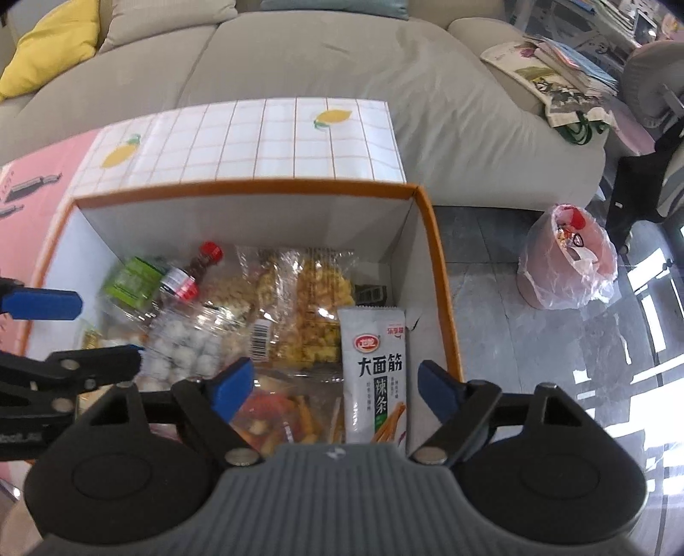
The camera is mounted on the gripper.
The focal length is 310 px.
Tell me how far into the scene pixel (x=596, y=372) sits, measured from the camera.
[A] 70.7 centimetres
[B] 16.4 centimetres
[C] 34.0 centimetres
[D] 7.9 centimetres
Answer: A
Which lies at the greater depth: pixel (x=357, y=224) or pixel (x=568, y=168)?
[A] pixel (x=357, y=224)
[B] pixel (x=568, y=168)
Answer: B
From where this photo was taken, how far away is pixel (x=349, y=48)?
[A] 462.3 centimetres
[B] 109.1 centimetres
[C] 53.0 centimetres
[D] 224.6 centimetres
Answer: C
